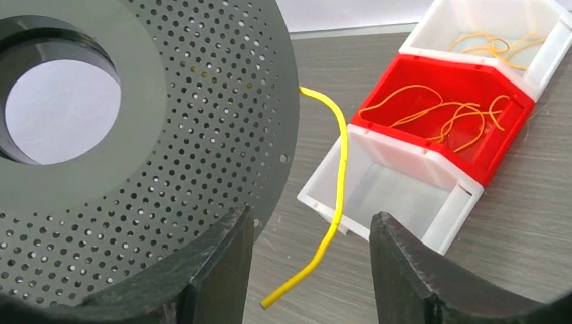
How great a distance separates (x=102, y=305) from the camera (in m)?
0.07

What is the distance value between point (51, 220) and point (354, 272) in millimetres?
424

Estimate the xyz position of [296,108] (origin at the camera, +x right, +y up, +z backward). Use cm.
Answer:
(0.5, 2.3, -19.0)

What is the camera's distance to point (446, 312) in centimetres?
6.2

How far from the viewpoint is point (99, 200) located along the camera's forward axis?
16.5 cm

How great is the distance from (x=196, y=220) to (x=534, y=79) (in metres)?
0.46

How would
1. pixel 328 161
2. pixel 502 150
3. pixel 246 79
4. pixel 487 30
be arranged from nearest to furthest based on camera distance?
pixel 246 79, pixel 502 150, pixel 328 161, pixel 487 30

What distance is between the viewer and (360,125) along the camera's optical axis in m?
0.55

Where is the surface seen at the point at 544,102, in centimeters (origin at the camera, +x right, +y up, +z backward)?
(31.4, 7.3, -50.4)

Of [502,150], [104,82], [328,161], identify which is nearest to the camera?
[502,150]

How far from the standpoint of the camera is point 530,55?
1.786 ft

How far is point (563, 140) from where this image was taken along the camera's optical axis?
0.47m

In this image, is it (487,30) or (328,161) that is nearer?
(328,161)

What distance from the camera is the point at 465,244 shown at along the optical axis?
18.47 inches

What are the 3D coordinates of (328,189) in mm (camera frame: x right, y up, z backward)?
(55, -36, -560)

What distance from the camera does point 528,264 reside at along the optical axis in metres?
0.42

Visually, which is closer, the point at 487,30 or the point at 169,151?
the point at 169,151

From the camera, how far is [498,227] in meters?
0.46

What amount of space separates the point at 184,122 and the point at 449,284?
124 mm

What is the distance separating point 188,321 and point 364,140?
491mm

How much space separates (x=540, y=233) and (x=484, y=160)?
95mm

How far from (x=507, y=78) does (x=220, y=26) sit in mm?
408

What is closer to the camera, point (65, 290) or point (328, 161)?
point (65, 290)
